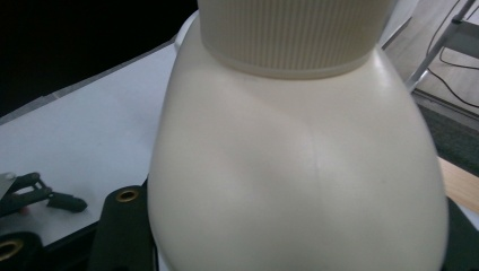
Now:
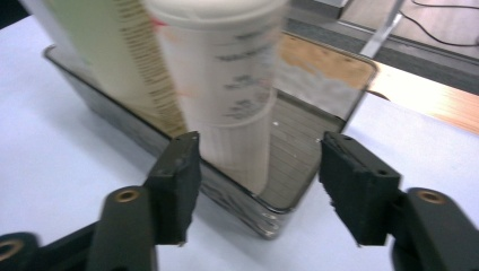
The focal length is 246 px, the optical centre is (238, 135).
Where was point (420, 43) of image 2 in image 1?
[444, 101]
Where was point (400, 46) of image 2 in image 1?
[425, 101]
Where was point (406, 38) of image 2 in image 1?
[430, 94]
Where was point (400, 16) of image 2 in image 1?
[427, 72]
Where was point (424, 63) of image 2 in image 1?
[446, 121]
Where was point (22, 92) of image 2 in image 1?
[136, 129]
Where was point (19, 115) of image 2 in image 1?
[137, 149]
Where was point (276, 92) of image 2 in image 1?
hidden
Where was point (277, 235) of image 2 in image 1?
out of view
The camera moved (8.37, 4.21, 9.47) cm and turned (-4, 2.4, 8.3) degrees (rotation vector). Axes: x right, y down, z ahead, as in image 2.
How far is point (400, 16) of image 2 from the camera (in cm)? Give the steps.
In image 1: (427, 72)
Lens distortion: small
With the camera's turn undone = (427, 72) rotated by (4, -2.4, -8.3) degrees = (403, 30)
Parallax in y = 30 − 16 = 14 px
Pixels from centre = 30 − 135 = -105 px
Depth = (focal length × move down − pixels from centre × move ahead) ÷ parallax = (246 × 4.21 − (-105) × 9.47) ÷ 14 = (1035.66 − (-994.35)) ÷ 14 = 2030.01 ÷ 14 = 145.0 cm
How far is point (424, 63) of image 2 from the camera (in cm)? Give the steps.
In image 1: (446, 121)
Lens distortion: small
With the camera's turn undone = (446, 121) rotated by (4, -2.4, -8.3) degrees = (426, 76)
Parallax in y = 76 − 63 = 13 px
Pixels from centre = 76 − 135 = -59 px
Depth = (focal length × move down − pixels from centre × move ahead) ÷ parallax = (246 × 4.21 − (-59) × 9.47) ÷ 13 = (1035.66 − (-558.73)) ÷ 13 = 1594.39 ÷ 13 = 122.6 cm
